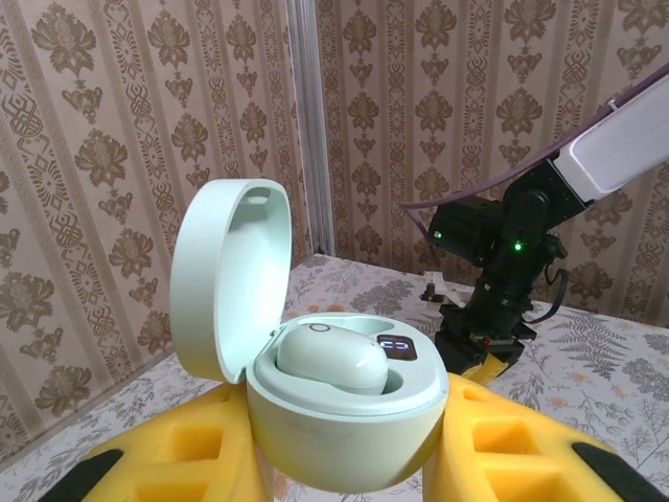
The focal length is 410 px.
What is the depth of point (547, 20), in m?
0.575
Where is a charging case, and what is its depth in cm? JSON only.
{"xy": [340, 441], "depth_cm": 7.1}
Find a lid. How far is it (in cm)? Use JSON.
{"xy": [216, 264], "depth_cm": 7.5}
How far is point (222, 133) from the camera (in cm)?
67.7
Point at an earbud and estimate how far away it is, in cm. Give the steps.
Position in the image: (342, 358)
Endpoints: (281, 341), (386, 371)
Size in the image = √((386 − 281)² + (371 − 341)²) = 109 px
Physical size ≈ 2.3 cm
Depth = focal length × physical size / size in the image = 410 × 2.3 / 109 = 8.7 cm
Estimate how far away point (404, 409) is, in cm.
7.3
